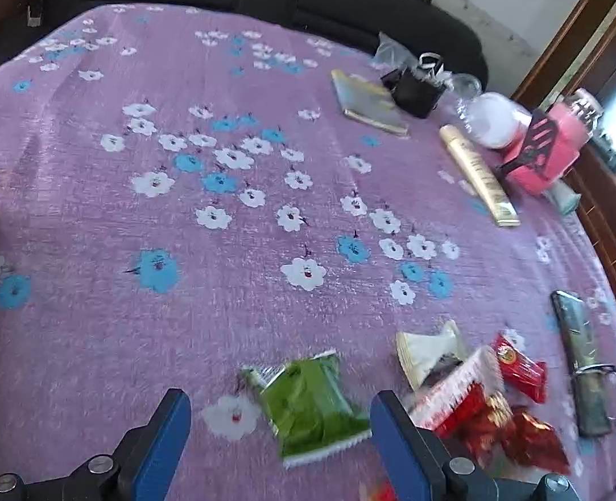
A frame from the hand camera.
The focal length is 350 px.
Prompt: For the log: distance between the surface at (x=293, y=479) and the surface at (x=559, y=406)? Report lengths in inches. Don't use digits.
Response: ten inches

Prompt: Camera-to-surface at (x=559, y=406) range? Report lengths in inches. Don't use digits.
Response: nine inches

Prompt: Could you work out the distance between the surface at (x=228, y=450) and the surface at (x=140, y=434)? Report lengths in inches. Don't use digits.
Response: three inches

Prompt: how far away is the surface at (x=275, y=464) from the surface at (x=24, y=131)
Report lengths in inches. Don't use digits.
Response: eleven inches

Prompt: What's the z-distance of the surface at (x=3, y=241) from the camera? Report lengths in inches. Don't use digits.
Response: six inches

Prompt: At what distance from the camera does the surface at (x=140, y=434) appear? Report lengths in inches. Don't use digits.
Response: three inches

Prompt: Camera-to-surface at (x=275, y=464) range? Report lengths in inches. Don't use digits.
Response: five inches

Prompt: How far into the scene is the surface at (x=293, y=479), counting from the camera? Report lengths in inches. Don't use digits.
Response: five inches

